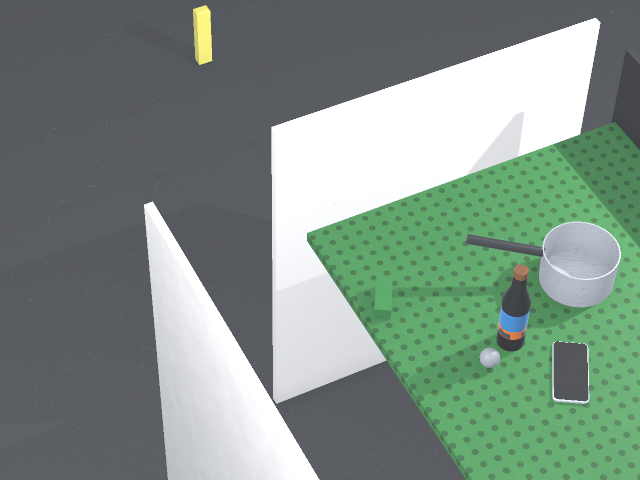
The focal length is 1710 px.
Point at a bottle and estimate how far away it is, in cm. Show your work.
Pixel: (514, 312)
Endpoints: (501, 305), (529, 310)
Apparent size = √((529 - 501)² + (310 - 305)²) = 28 px
Actual size ≈ 6.0 cm
Distance = focal length × actual size / apparent size = 1710 × 6.0 / 28 = 366.4 cm
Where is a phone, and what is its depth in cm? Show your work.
Pixel: (570, 372)
Endpoints: (552, 372), (588, 372)
Apparent size = 588 - 552 = 36 px
Actual size ≈ 7.6 cm
Distance = focal length × actual size / apparent size = 1710 × 7.6 / 36 = 361.0 cm
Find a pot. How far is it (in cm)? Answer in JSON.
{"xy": [570, 261], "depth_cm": 380.9}
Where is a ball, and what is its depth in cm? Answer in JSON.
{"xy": [489, 357], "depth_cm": 357.9}
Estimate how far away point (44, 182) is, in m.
5.08
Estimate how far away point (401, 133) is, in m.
4.00
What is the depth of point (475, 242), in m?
3.69
